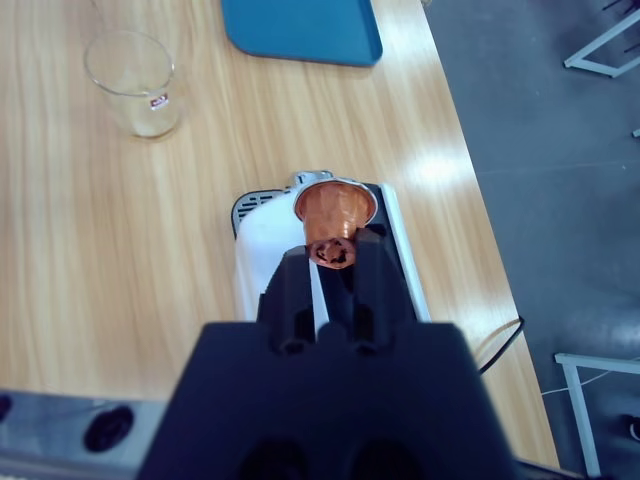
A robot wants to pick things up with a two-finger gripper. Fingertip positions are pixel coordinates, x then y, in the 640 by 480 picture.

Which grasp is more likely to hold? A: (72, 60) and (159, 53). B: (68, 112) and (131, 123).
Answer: A

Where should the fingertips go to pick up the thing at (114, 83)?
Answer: [[93, 105], [179, 97]]

